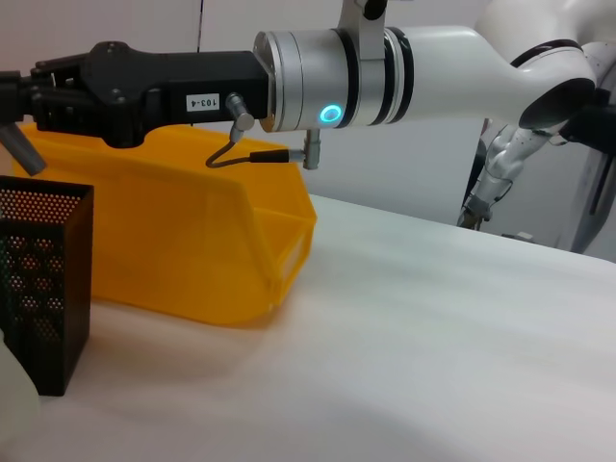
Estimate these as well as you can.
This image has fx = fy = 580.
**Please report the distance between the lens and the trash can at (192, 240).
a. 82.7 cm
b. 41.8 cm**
b

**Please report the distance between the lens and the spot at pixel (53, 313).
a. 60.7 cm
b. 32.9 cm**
b

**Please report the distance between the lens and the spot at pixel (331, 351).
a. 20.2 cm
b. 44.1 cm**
b

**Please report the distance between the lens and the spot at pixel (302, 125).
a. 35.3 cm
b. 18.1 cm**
a

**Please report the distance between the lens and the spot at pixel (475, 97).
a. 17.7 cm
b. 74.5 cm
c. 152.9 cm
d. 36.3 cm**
d

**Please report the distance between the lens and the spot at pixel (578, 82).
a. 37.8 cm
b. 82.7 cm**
a

